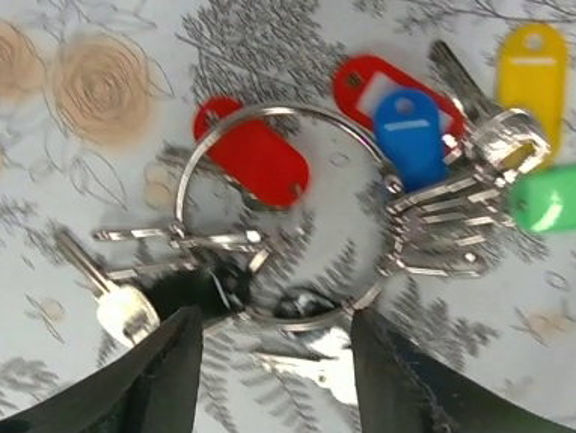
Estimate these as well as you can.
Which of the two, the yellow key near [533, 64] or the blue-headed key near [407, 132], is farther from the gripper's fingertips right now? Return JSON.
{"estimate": "yellow key"}
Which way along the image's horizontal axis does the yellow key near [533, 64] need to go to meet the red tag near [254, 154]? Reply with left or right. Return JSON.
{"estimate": "left"}
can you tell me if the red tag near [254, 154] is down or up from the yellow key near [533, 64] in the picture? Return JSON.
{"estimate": "down"}
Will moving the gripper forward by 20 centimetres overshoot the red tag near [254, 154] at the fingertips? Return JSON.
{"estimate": true}
